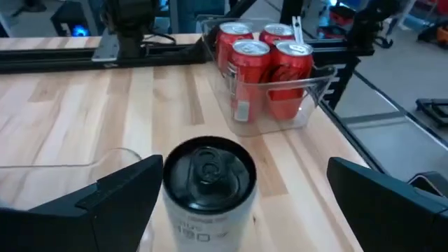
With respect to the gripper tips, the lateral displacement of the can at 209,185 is 0.020 m to the left.
